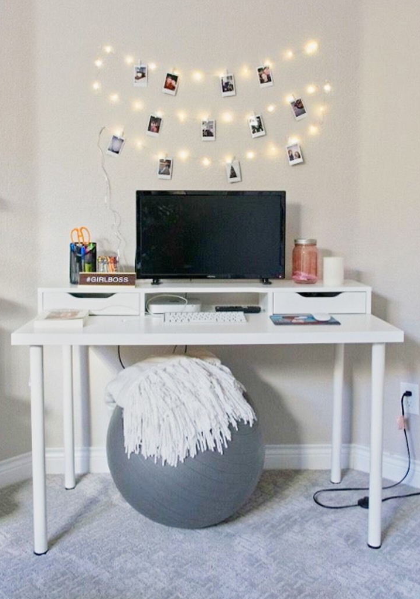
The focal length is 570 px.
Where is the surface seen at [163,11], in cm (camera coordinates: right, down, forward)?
(-19, -116, 231)

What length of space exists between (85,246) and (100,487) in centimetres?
97

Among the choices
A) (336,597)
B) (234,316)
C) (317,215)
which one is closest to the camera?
(336,597)

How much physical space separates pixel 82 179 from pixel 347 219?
1.12 metres

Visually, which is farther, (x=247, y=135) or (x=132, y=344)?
(x=247, y=135)

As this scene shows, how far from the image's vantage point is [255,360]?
2.50 m

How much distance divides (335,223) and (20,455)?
5.42 ft

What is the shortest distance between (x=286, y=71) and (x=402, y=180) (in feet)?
2.14

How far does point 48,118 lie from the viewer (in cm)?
233

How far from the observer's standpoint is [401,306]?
2.35m

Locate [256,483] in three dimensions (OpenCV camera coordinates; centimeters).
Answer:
(16, 62, 195)

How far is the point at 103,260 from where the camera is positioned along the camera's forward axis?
227cm

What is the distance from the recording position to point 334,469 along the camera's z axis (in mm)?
2387

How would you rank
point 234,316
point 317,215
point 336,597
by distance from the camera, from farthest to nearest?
point 317,215
point 234,316
point 336,597

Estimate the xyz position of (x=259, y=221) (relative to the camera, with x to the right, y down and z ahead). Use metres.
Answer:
(0.20, -0.30, 2.25)

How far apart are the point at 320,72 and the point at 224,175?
1.88 ft

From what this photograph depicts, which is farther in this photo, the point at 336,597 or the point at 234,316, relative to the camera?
the point at 234,316

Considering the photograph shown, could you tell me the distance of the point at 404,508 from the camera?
2147 millimetres

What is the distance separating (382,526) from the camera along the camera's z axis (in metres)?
2.02

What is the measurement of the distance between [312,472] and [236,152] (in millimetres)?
1407

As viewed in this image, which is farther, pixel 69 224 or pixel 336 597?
pixel 69 224

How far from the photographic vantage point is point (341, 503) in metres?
2.20

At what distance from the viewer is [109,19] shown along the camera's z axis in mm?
2308
